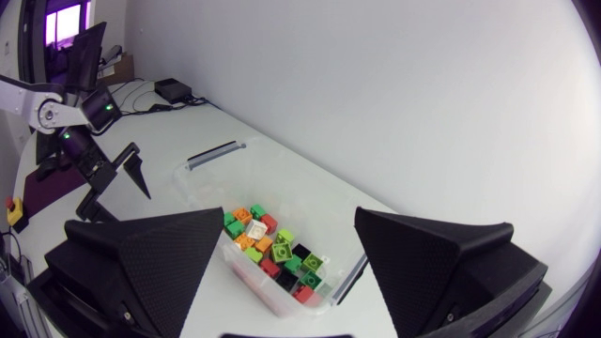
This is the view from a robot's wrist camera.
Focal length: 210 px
Range to the spot at pixel (x=269, y=211)? Roughly is fine.
Close to 441 mm.

Tell me how far into the scene the spot at pixel (x=246, y=330) sits, measured from the camera. Roughly is fine.
I'd say 260 mm.

Say which is nearer to the lens: the spot at pixel (x=362, y=282) or the spot at pixel (x=255, y=200).
The spot at pixel (x=362, y=282) is nearer the lens.

What's the distance from my viewpoint to the spot at pixel (x=457, y=55)? Roughly is fine.
Somewhere near 325 mm.

I need to know: is the spot at pixel (x=225, y=286) over 130 mm from the camera? (Y/N)
Y.

190 mm: is the spot at pixel (x=427, y=76) farther than that from the camera? (Y/N)
Y.

What's the length of the vector from the spot at pixel (x=269, y=211) to the spot at pixel (x=225, y=286)? Roughly is fine.
Close to 183 mm.

